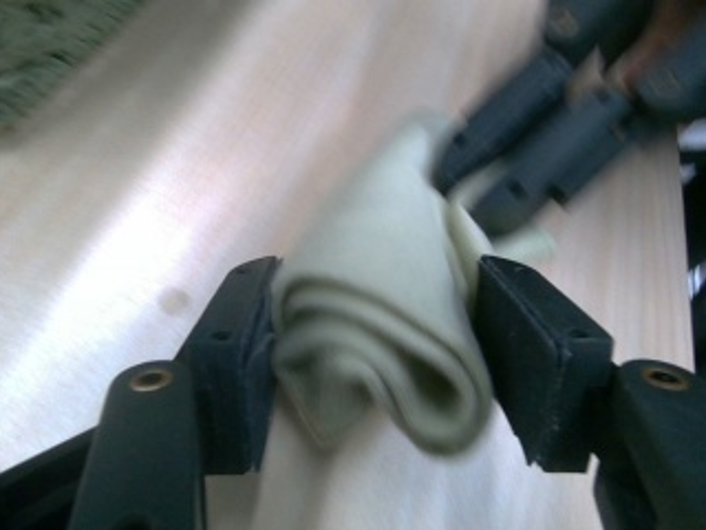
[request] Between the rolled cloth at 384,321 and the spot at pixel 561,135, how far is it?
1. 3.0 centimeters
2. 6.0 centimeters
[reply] 2
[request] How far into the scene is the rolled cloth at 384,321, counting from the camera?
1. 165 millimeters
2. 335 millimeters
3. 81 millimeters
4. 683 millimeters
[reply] 3
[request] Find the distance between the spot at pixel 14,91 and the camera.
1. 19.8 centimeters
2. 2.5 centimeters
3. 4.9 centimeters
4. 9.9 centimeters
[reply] 4
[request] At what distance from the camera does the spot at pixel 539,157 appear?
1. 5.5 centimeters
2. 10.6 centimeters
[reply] 2
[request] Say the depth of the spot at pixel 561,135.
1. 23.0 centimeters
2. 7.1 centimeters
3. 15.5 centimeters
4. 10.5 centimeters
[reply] 4
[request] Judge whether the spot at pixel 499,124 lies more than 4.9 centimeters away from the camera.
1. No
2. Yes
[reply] 2
